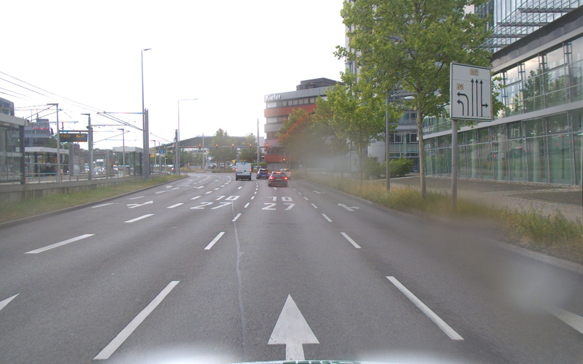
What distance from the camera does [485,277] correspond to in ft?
24.9

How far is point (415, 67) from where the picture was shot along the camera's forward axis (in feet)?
61.0

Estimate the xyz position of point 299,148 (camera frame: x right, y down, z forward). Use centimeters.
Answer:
(52, -429, 7197)

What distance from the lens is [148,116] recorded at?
50.5 metres

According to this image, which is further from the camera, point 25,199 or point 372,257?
point 25,199

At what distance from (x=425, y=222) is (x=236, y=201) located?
1231cm

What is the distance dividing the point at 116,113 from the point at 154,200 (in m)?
27.0

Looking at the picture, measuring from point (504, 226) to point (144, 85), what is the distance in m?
37.0

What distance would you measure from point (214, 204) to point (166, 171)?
5015cm

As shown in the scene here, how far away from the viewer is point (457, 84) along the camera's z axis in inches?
629

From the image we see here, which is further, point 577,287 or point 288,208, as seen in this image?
point 288,208

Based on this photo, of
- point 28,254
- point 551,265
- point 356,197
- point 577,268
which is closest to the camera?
point 577,268

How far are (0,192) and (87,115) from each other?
1407 centimetres

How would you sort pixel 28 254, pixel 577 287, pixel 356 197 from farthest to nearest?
pixel 356 197 → pixel 28 254 → pixel 577 287

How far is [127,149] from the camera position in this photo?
46892 millimetres

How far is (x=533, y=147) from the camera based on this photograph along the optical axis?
31.8 meters

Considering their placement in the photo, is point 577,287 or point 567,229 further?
point 567,229

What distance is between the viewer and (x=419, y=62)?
17.7 metres

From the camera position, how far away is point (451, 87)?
15.7 meters

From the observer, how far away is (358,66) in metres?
18.7

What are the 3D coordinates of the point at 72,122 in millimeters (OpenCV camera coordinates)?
(-21701, -5262, 47621)

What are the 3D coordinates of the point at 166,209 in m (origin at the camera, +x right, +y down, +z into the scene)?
(-5.40, 1.22, 20.46)

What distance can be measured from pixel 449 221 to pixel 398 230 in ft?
6.15
